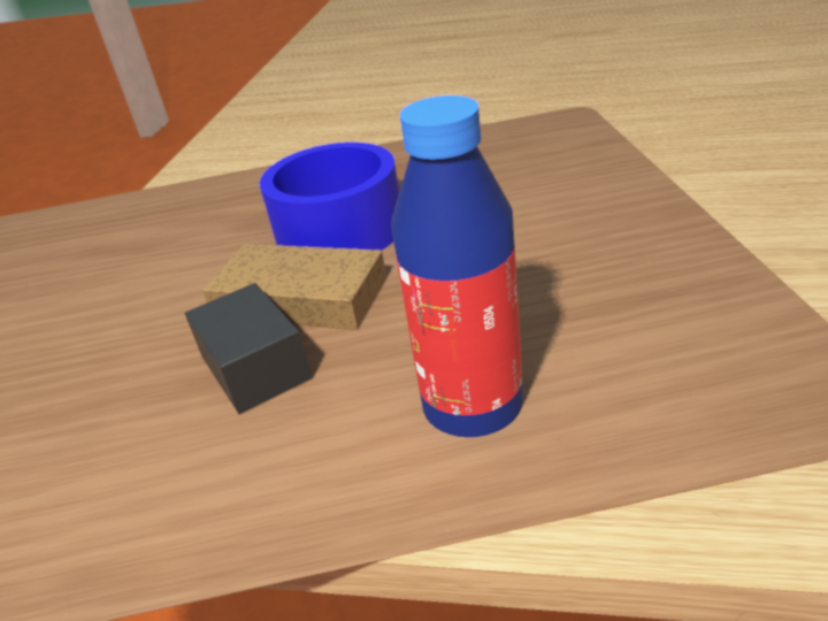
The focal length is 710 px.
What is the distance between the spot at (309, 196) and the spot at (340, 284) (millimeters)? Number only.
140
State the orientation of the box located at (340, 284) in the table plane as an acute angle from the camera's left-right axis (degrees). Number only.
17
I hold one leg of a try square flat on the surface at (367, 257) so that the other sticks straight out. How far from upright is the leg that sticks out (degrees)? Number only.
1
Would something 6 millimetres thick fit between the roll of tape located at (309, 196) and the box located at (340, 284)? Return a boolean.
true
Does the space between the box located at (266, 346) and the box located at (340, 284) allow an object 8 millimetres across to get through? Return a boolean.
false
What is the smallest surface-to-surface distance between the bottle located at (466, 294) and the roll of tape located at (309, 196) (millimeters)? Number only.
135
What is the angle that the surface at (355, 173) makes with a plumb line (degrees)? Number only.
0
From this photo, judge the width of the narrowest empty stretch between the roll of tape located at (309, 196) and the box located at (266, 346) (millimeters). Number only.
68
